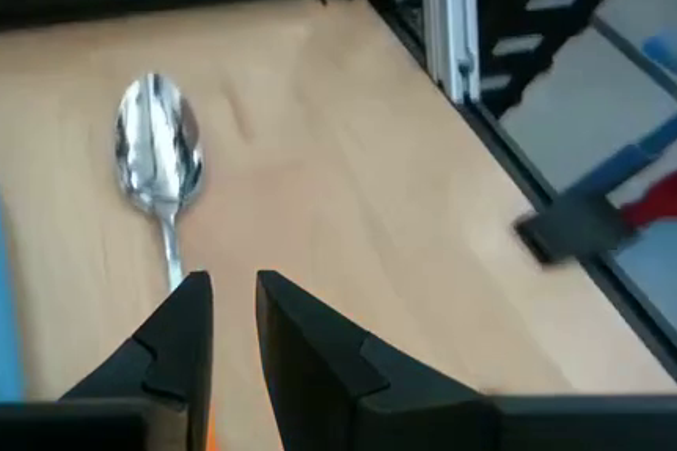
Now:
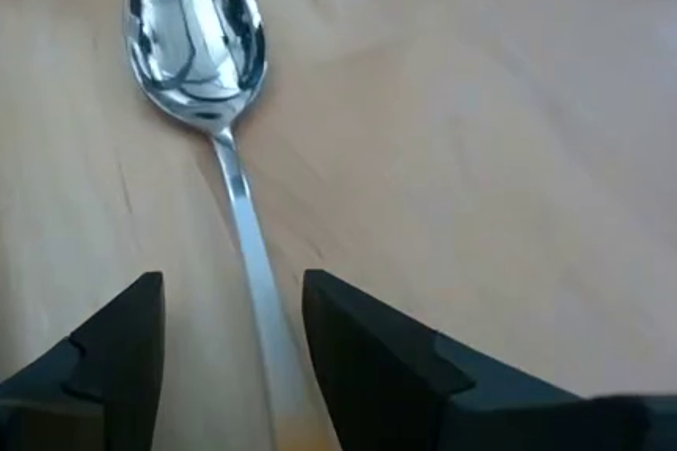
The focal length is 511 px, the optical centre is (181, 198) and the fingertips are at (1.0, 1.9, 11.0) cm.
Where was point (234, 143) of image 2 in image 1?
[175, 227]
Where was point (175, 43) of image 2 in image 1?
[144, 158]
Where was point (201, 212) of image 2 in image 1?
[151, 275]
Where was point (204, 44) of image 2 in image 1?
[163, 164]
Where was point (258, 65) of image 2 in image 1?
[194, 179]
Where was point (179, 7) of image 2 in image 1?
[149, 134]
